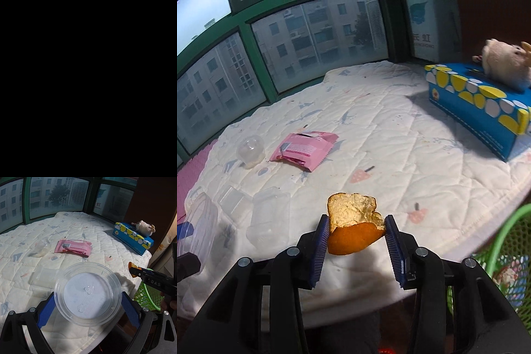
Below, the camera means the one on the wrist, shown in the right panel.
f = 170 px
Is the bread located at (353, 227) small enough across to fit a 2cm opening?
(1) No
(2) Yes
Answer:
(1) No
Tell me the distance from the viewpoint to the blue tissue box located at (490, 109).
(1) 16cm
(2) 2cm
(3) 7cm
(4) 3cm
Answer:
(1) 16cm
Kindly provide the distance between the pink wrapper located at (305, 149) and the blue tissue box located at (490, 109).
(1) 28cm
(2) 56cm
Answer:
(1) 28cm
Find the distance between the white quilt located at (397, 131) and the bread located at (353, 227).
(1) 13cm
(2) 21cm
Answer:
(2) 21cm
